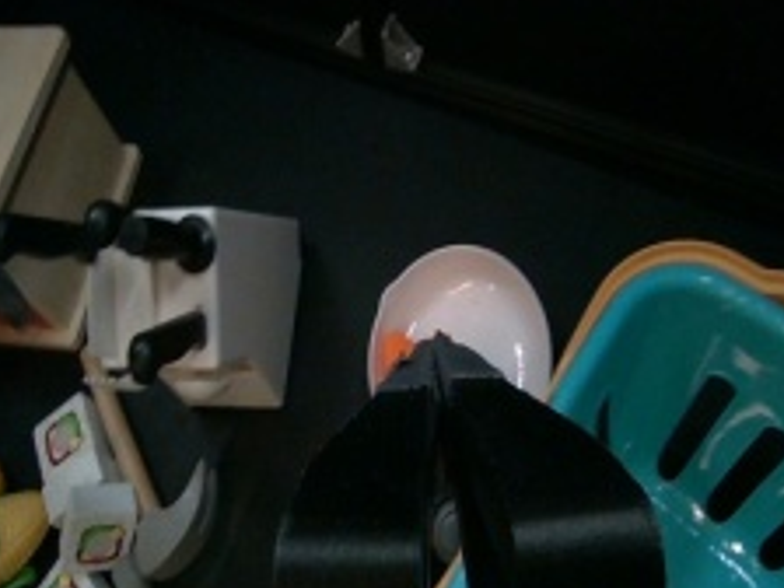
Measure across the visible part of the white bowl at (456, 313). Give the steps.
True span ≈ 11.2 cm
Edges: (376, 319), (548, 322)
Span in the image = √((548 - 376)² + (322 - 319)²) = 172 px
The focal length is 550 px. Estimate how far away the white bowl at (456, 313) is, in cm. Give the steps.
Depth = focal length × true span / span in the image = 550 × 11.2 / 172 = 35.8 cm
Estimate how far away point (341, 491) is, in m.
0.081
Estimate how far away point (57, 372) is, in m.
0.431
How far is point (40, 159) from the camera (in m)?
0.397
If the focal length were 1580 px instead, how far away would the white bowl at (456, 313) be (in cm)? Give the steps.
Depth = focal length × true span / span in the image = 1580 × 11.2 / 172 = 102.9 cm
